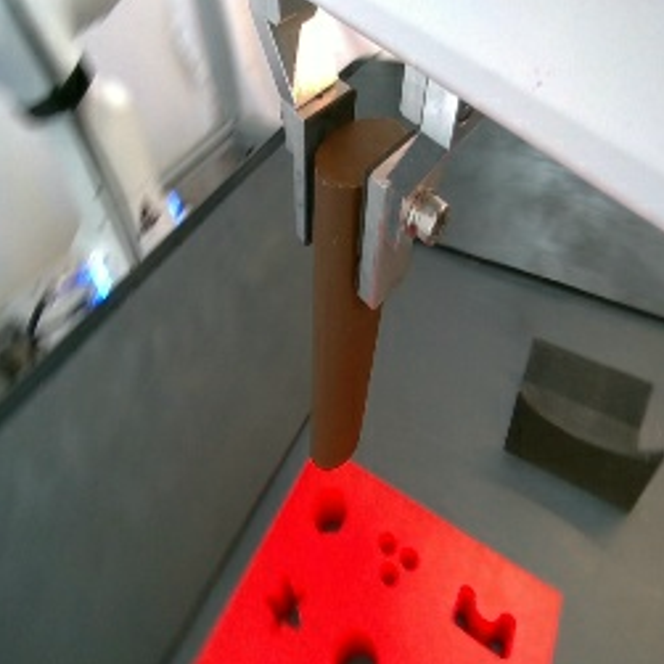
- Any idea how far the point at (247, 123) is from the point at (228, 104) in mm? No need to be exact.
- It comes to 60 mm.
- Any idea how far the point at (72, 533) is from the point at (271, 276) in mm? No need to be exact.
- It comes to 279 mm.
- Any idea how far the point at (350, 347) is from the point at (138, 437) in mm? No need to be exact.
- It comes to 294 mm.
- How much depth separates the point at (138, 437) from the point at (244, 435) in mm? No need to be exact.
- I'd say 62 mm.
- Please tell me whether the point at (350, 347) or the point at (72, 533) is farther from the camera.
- Looks like the point at (72, 533).
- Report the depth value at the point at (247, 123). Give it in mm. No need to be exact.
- 1034 mm or so.
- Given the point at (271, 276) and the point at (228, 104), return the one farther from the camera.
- The point at (228, 104).
